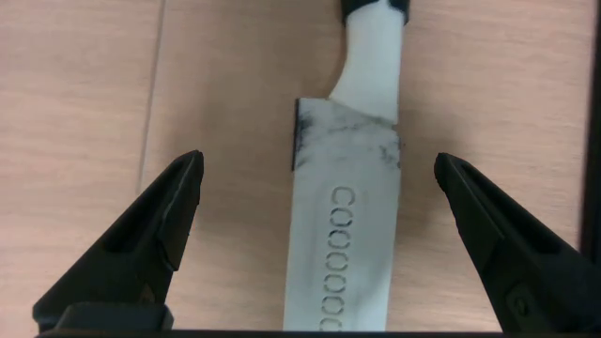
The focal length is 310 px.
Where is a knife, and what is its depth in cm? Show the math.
Position in the image: (347, 153)
Edges: (293, 162), (400, 168)
Span in the image = sqrt((400 - 293)**2 + (168 - 162)**2) = 107 px
True span ~ 4.5 cm
Distance = focal length * true span / span in the image = 310 * 4.5 / 107 = 13.0 cm
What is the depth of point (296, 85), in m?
0.146
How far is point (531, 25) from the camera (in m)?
0.150
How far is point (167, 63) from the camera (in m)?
0.147
